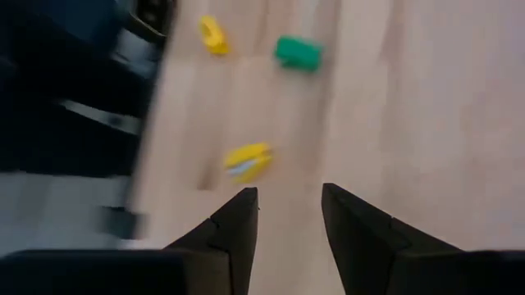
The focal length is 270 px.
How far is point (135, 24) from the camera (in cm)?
26.0
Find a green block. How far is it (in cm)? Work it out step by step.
Position in the image: (298, 52)
Edge pixels: (275, 49), (320, 57)
Size in the image = √((320 - 275)² + (57 - 49)²) = 46 px
Real size ≈ 3.7 cm
Depth = focal length × real size / size in the image = 270 × 3.7 / 46 = 21.7 cm
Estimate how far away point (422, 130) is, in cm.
19.0
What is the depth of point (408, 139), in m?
0.19
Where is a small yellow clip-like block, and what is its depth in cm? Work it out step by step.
Position in the image: (214, 39)
Edge pixels: (206, 16), (218, 53)
Size in the image = √((218 - 206)² + (53 - 16)²) = 39 px
Real size ≈ 3.8 cm
Depth = focal length × real size / size in the image = 270 × 3.8 / 39 = 26.3 cm
